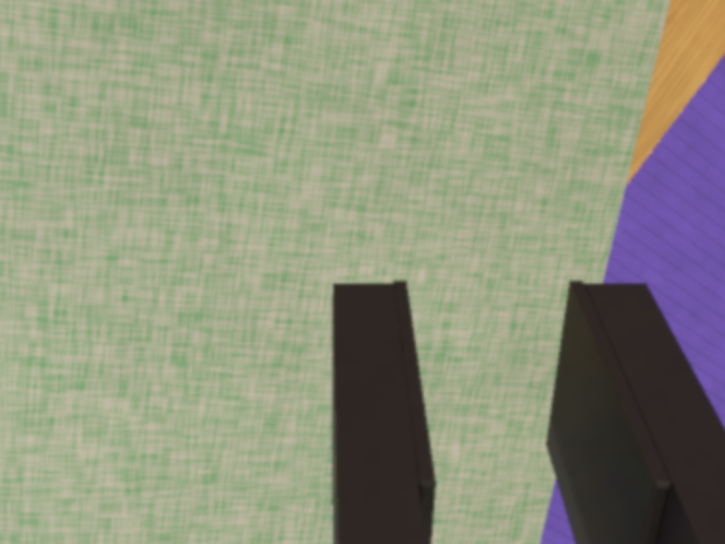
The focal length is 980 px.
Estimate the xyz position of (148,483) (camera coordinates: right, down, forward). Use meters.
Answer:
(-0.102, 0.101, 0.466)

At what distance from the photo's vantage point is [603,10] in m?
0.439

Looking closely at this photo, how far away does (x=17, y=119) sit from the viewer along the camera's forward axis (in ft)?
1.274

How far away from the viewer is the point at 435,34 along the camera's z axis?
42.2 cm

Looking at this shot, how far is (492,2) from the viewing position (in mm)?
424

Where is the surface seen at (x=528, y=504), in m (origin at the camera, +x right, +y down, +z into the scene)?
(0.087, 0.123, 0.530)

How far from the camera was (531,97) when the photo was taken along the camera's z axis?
445mm

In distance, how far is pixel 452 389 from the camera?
1.612 feet

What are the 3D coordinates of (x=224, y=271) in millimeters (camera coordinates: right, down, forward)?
(-62, 0, 436)

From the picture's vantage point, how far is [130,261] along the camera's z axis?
1.388 ft

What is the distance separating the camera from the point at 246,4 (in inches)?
15.60

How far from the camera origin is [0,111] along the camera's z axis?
1.265ft
